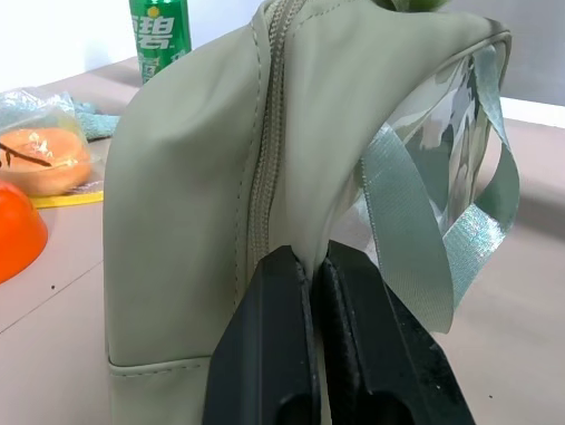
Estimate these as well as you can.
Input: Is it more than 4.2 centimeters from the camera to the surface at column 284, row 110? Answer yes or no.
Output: Yes.
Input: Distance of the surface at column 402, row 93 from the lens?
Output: ~10.3 centimeters.
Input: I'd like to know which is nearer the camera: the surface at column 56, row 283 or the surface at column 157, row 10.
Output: The surface at column 56, row 283.
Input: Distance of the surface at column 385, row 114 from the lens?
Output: ~9.8 centimeters.
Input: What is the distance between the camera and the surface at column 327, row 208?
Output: ~8.9 centimeters.
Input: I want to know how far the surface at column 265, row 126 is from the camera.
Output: ~10.5 centimeters.
